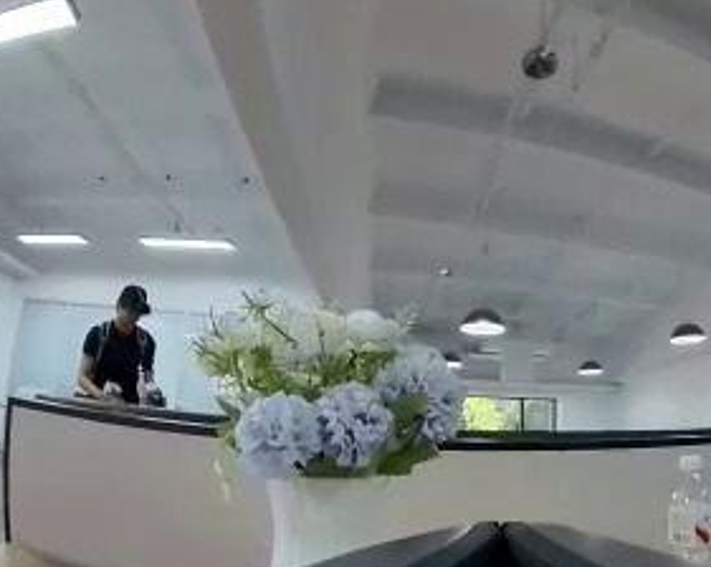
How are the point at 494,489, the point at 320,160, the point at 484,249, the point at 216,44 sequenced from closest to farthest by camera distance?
the point at 494,489 < the point at 216,44 < the point at 320,160 < the point at 484,249

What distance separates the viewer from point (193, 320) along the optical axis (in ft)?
16.757

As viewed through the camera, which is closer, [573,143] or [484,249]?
[573,143]

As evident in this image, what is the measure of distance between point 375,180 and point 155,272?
135.96 inches

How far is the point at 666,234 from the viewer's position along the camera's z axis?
3.679 metres

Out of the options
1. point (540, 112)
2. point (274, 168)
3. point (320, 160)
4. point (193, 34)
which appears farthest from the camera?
point (540, 112)

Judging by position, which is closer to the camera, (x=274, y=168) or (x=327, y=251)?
(x=274, y=168)

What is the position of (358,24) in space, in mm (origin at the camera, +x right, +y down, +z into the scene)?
(-77, -1598, 2265)

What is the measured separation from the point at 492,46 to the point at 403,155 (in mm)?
1377

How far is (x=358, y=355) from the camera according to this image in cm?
23.1

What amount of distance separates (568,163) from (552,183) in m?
0.325

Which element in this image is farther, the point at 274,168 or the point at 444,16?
the point at 444,16

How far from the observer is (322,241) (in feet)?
8.759

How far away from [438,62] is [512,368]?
4.605m

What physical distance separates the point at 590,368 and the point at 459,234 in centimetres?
317.9

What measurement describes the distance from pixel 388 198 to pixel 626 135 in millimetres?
2540

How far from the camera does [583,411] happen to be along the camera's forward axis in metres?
5.069

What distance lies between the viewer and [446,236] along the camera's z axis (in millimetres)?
4584

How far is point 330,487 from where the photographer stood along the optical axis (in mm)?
202

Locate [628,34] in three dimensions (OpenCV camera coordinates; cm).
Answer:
(167.0, -181.6, 197.0)

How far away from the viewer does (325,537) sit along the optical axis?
0.643 feet

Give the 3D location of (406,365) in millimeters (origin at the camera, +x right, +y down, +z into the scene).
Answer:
(29, 50, 229)

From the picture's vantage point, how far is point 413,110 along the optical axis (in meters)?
3.206
